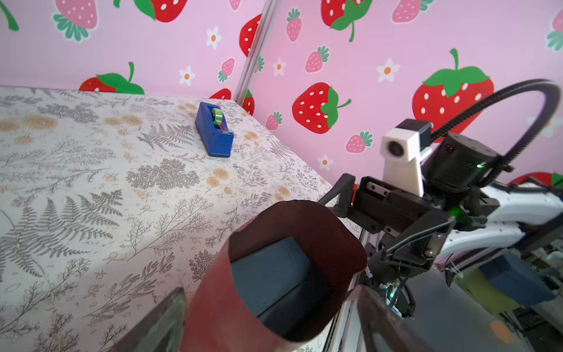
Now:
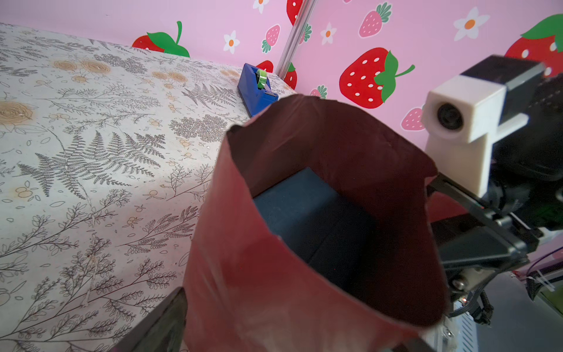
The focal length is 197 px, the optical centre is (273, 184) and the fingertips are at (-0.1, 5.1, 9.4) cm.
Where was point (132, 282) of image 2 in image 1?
[97, 351]
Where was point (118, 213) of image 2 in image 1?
[79, 284]
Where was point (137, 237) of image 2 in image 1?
[100, 305]
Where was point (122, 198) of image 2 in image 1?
[81, 268]
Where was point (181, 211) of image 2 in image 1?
[142, 269]
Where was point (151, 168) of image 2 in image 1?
[110, 229]
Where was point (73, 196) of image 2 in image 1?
[28, 276]
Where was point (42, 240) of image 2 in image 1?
[1, 329]
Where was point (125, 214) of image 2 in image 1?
[85, 284]
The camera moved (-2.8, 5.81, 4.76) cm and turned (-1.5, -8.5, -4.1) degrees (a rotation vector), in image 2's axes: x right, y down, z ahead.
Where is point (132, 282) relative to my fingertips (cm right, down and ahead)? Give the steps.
Same point in image 1: (97, 351)
Lens distortion: small, but non-square pixels can throw off triangulation
Depth by eye ≈ 18.5 cm
Right of the camera ≈ -13.3 cm
Down from the camera ≈ 8.5 cm
From the fingertips = (right, down, depth) - fingertips = (-13.3, 8.5, 18.5) - (-0.1, 5.1, 9.4) = (-13.2, 3.4, 9.1) cm
Between the fingers? no
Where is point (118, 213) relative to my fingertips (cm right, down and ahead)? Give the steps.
Same point in image 1: (79, 284)
Lens distortion: small, but non-square pixels can throw off triangulation
Depth by eye ≈ 21.8 cm
Right of the camera ≈ -17.1 cm
Down from the camera ≈ 3.0 cm
From the fingertips = (right, down, depth) - fingertips = (-17.1, 3.0, 21.8) - (-0.1, 5.1, 9.4) = (-17.0, -2.1, 12.4) cm
Between the fingers? no
